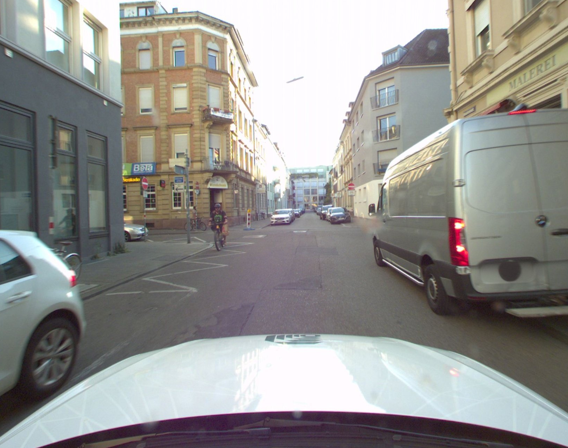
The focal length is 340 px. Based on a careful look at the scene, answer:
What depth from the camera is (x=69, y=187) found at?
32.0 feet

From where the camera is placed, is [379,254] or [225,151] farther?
[225,151]

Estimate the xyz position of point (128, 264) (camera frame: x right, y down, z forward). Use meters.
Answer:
(-4.23, 1.08, 9.38)

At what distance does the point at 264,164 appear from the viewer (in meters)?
49.7

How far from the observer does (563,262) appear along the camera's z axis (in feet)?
12.7

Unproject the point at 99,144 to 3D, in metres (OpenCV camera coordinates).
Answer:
(-6.07, -2.61, 11.15)

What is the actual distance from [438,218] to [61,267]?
4397 millimetres

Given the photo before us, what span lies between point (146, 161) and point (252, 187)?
45.8 feet

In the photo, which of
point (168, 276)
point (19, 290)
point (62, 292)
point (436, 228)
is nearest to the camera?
point (19, 290)

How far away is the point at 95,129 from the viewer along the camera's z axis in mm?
10433

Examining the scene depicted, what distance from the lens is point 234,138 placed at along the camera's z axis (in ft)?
95.8

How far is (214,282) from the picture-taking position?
272 inches

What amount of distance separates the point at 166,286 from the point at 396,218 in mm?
4712

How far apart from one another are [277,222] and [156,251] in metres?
19.1

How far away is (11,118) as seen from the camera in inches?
335

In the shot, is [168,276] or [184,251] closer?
[168,276]

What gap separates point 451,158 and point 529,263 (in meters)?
1.48

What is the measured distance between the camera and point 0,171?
7378 millimetres

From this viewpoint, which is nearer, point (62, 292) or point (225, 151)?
point (62, 292)

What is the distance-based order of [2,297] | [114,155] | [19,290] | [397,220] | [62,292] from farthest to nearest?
[114,155] > [397,220] > [62,292] > [19,290] > [2,297]

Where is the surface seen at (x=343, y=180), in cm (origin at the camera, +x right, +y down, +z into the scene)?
(942, -691, 5274)

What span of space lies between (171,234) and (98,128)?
42.8ft

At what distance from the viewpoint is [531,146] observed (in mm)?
3911
